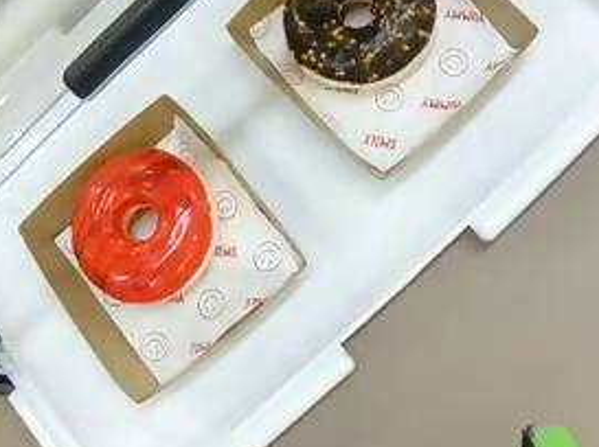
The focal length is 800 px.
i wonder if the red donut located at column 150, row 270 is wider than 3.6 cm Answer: Yes
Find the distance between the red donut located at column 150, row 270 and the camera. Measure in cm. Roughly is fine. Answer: Around 46 cm
